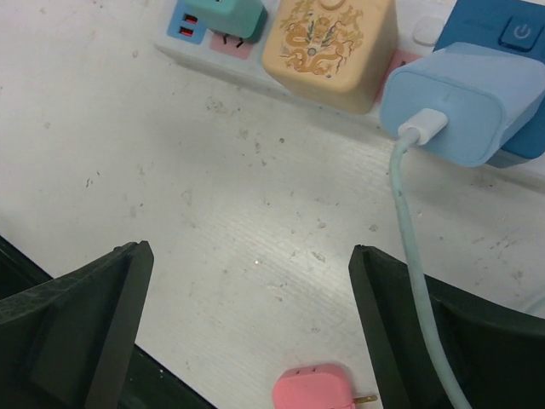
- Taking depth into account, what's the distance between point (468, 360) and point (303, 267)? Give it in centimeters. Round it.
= 21
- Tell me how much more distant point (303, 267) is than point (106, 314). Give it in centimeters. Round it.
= 18
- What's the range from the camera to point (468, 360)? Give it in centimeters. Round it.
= 7
